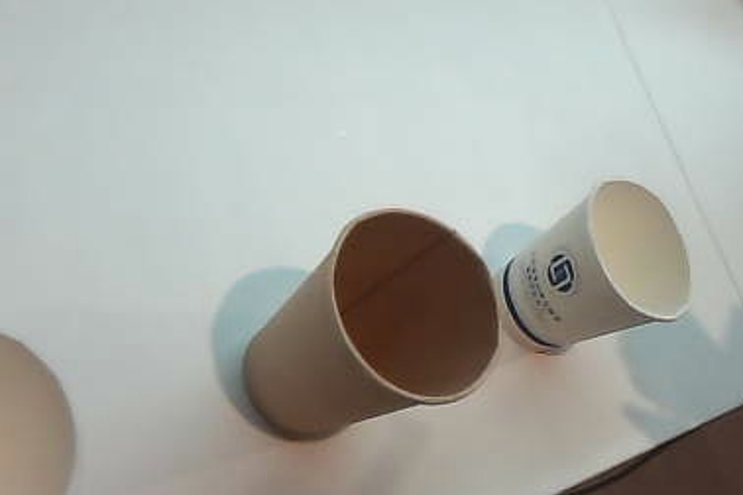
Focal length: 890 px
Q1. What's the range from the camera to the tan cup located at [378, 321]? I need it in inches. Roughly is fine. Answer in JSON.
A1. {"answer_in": 15}

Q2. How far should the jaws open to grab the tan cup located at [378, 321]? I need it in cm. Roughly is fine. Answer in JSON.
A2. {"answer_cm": 7}

